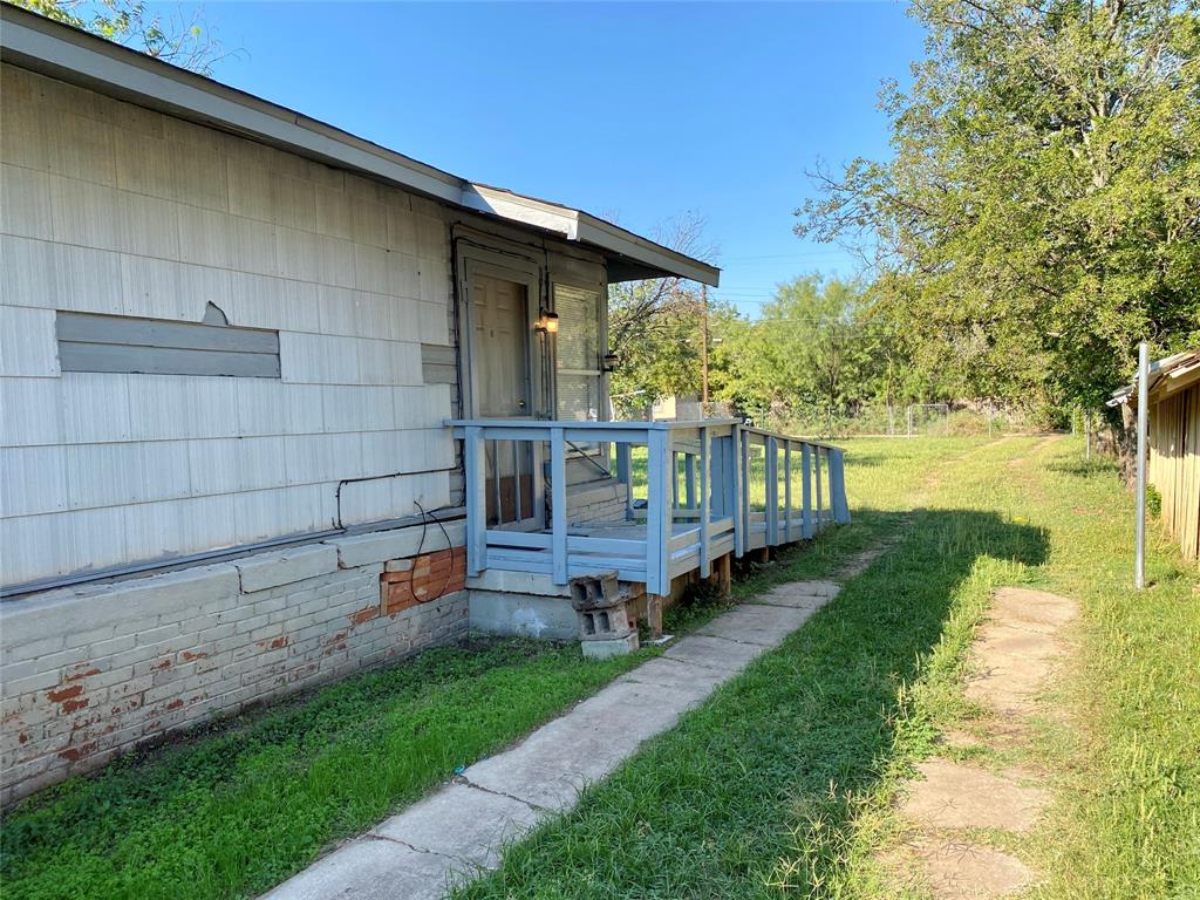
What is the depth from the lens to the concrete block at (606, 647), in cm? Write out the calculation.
Edge pixels: (581, 651), (639, 642)
Physical span across the view ≈ 37.2 cm
Span in pixels = √((639 − 581)² + (651 − 642)²) = 59 px
Focal length ≈ 750 px
Distance from the camera = focal length × physical span ÷ span in pixels = 750 × 37.2 ÷ 59 = 472.9 cm
